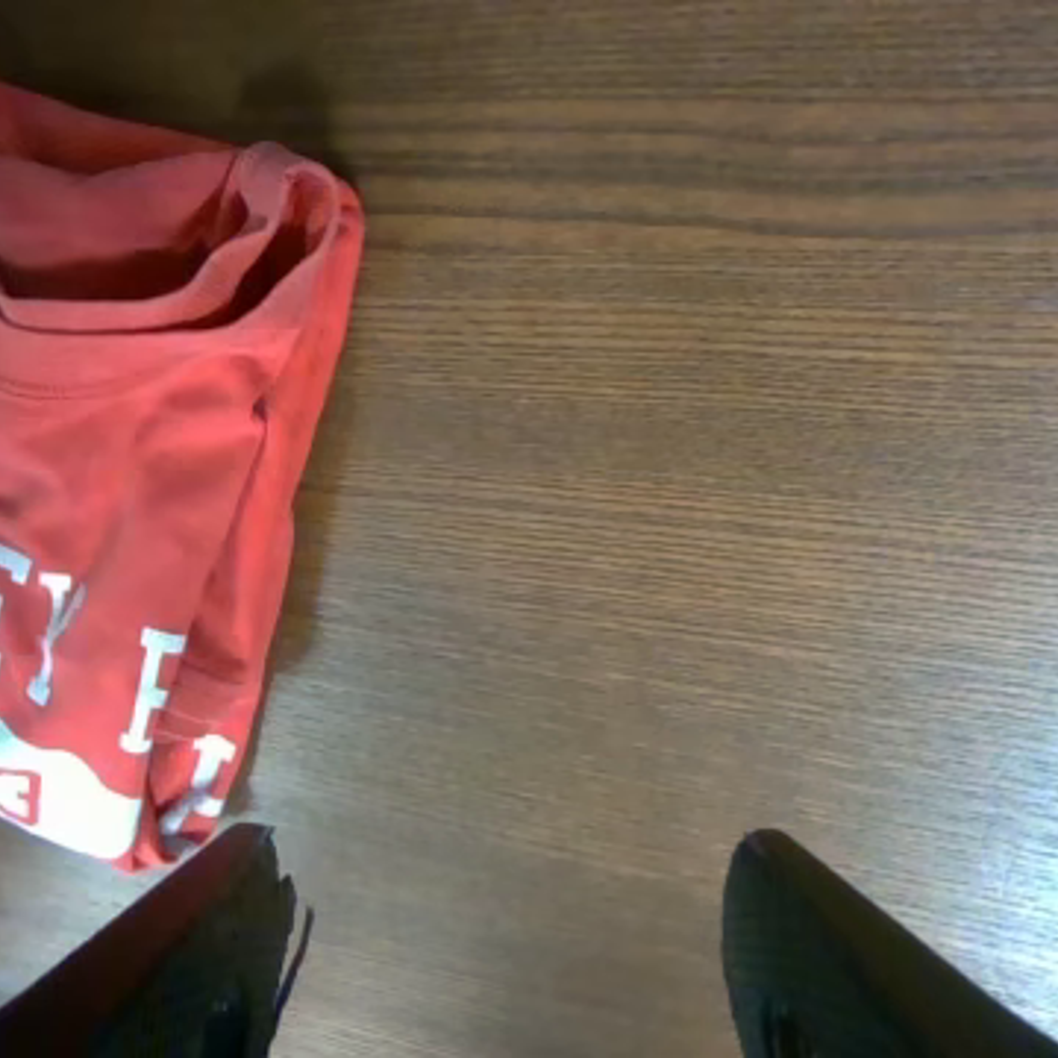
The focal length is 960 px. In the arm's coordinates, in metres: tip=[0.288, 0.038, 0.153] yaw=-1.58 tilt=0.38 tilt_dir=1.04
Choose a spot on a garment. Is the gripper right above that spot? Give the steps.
Garment: at (57, 274)
Where the gripper would land: (714, 516)
Gap right in the picture ≈ -0.167 m
Gap up in the picture ≈ 0.060 m
Picture right, in the arm's axes = (cos(yaw), sin(yaw)) = (cos(-1.58), sin(-1.58)) = (-0.009, -1.000)
Picture up, in the arm's axes = (-sin(yaw), cos(yaw)) = (1.000, -0.009)
Move = gap right * picture right + gap up * picture up = -0.167 * (-0.009, -1.000) + 0.060 * (1.000, -0.009) = (0.062, 0.166) m
Goal = tip + move = (0.288, 0.038) + (0.062, 0.166) = (0.350, 0.204) m
Distance to move = sqrt(0.062^2 + 0.166^2) = 0.177 m
Lined up (within 0.02 m)? 0.177 >= 0.02, so no
